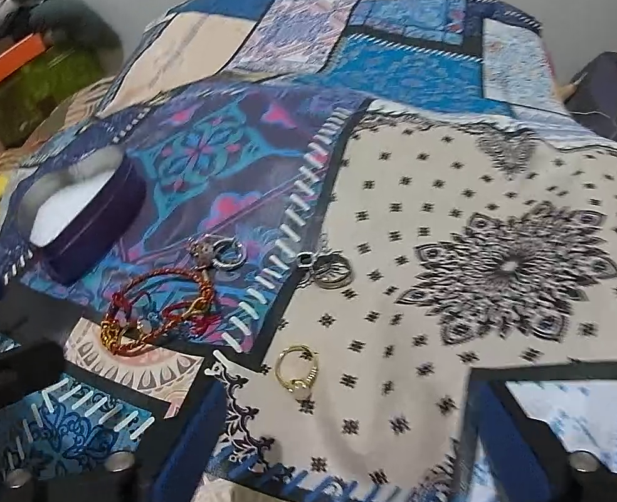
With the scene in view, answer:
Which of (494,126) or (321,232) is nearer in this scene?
(321,232)

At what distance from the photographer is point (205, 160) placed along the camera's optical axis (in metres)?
0.26

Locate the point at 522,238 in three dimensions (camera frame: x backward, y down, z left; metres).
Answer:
(-0.172, -0.008, -0.106)

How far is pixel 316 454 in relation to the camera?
0.456 ft

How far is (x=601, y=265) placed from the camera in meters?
0.12

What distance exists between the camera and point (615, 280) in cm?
11.6

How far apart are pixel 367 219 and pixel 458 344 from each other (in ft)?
0.33

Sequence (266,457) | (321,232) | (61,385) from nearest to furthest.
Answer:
(266,457)
(61,385)
(321,232)

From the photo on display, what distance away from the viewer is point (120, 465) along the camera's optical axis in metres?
0.07

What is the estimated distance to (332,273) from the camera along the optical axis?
8.07 inches

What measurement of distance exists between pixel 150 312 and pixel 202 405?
0.12 m

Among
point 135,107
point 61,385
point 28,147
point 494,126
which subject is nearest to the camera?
point 61,385

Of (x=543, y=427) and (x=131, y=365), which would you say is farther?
(x=131, y=365)

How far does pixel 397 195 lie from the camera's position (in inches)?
8.83

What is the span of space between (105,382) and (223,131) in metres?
0.19

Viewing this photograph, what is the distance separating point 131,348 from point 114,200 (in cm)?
10.3

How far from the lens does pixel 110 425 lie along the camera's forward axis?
147mm

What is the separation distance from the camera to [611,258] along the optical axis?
12.5 centimetres

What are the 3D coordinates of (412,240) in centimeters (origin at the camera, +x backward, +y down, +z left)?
(-21.0, -0.6, -5.7)

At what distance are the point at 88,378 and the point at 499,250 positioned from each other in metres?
0.22

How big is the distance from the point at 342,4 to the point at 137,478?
744 mm

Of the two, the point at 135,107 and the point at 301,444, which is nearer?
the point at 301,444

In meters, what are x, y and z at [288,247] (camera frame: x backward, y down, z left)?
(-0.220, -0.002, 0.012)
